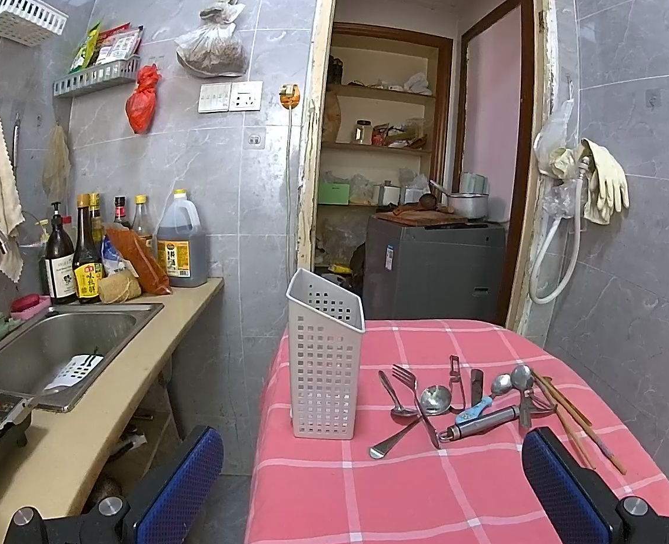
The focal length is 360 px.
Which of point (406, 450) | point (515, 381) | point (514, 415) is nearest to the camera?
point (406, 450)

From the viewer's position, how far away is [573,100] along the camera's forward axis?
0.90 meters

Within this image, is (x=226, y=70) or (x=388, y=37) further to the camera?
(x=388, y=37)

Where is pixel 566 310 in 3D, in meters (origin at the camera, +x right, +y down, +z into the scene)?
(0.752, 0.104, 1.005)

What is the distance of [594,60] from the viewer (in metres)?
0.80

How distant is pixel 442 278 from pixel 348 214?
3.190ft

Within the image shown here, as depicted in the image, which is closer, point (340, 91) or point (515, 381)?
point (515, 381)

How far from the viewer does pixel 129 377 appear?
0.46 metres

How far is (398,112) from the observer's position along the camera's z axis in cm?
223.3

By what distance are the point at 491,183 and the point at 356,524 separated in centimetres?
171.8

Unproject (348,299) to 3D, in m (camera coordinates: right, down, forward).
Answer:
(0.018, 0.034, 0.451)

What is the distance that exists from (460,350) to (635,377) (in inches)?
22.66

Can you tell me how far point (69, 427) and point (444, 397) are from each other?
49.2 cm

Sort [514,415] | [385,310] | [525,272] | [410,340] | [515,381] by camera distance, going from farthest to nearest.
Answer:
[385,310]
[525,272]
[410,340]
[515,381]
[514,415]

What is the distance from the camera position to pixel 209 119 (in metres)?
0.89

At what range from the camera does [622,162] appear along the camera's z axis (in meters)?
0.75

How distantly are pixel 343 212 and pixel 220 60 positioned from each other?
5.008 ft

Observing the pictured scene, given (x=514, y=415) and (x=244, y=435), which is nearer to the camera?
(x=514, y=415)

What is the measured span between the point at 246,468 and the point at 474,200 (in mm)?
1453

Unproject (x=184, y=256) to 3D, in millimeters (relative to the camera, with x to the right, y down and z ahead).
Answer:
(-382, -49, 871)

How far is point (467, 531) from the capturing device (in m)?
0.23

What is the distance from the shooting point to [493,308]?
1.50 meters

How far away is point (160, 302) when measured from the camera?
76.9cm
